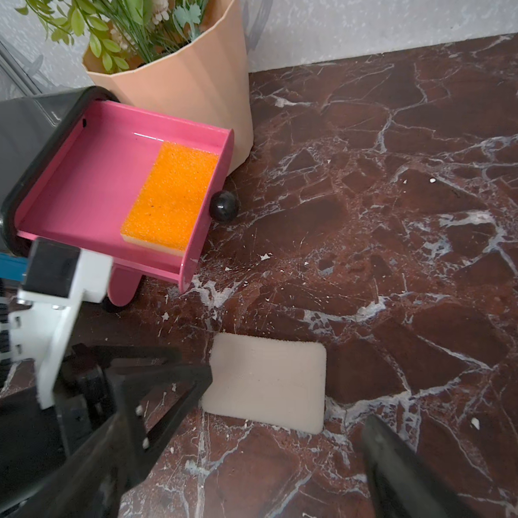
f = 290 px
Compute the offset of the black knob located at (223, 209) from the fingertips (where they meet when closed) in the camera frame, x right, y up, z backward, in millimeters. (-18, 97, -185)
Tell me the x, y, z offset in millimeters from the gripper's fingertips to the orange sponge, along camera axes x right, y up, z backward. (-78, 85, -182)
